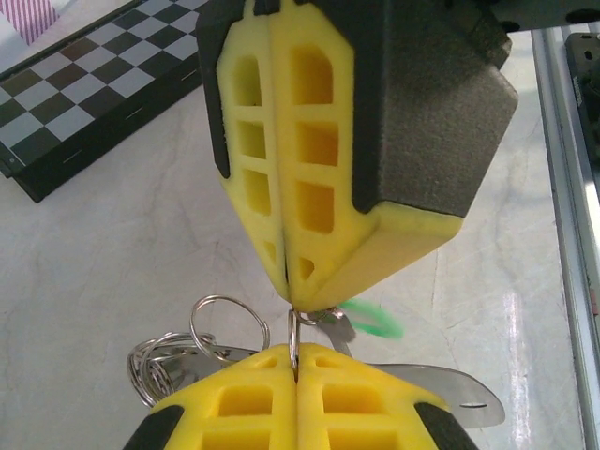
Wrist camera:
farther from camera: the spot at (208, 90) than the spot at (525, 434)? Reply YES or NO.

NO

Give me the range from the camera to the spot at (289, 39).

63 millimeters

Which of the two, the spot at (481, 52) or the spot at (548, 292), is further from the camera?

the spot at (548, 292)

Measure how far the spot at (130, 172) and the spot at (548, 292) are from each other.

398 millimeters

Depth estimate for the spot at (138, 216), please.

357 millimeters

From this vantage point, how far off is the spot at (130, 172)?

389 millimeters

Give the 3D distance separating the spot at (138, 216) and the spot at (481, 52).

345 millimeters

